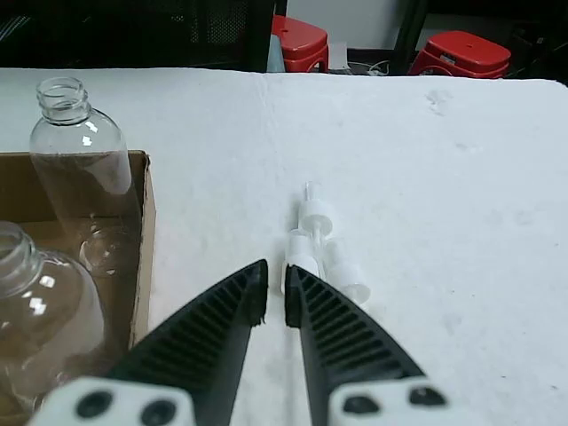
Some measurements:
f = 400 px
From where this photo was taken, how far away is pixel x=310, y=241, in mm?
about 266 mm

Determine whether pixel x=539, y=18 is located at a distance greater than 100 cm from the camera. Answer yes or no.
yes

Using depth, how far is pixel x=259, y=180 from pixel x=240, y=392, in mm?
about 169 mm

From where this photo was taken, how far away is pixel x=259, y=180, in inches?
about 12.8 in

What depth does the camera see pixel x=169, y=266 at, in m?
about 0.256 m

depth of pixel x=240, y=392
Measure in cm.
about 20.5 cm

